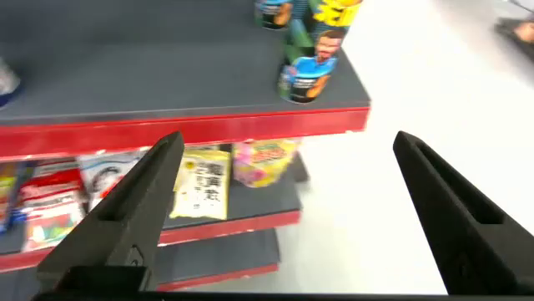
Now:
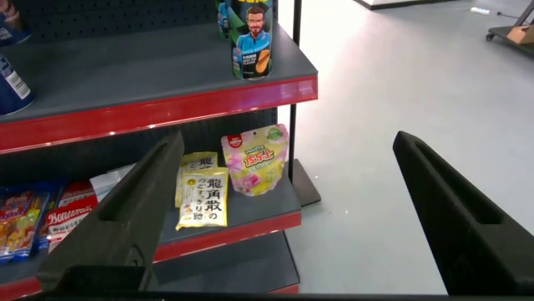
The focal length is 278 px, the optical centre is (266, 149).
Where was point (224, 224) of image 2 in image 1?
[223, 217]
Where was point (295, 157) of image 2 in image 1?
hidden
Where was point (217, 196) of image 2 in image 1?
[216, 185]
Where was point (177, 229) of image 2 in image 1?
[172, 217]
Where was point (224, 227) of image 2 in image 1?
[222, 219]
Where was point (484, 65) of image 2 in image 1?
[485, 58]
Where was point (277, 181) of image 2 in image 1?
[281, 175]
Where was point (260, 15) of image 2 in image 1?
[336, 40]
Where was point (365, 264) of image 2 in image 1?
[340, 247]
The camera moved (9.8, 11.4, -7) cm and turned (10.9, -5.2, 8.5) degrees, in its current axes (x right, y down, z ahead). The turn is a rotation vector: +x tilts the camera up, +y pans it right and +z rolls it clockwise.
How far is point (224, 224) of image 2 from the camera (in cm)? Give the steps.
Same point in image 1: (223, 217)
Lens distortion: small
Without the rotation = (223, 217) rotated by (-10.9, 5.2, -8.5) degrees = (262, 280)
Shift in y = 280 - 224 = 56 px
Pixels from centre = 280 - 149 = 131 px
Depth = (focal length * move down - pixels from centre * move ahead) / shift = (278 * 11.4 - 131 * (-7)) / 56 = (3169.2 - (-917)) / 56 = 4086.2 / 56 = 73.0 cm
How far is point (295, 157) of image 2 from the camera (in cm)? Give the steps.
Same point in image 1: hidden, so can't triangulate
Estimated depth: about 163.9 cm
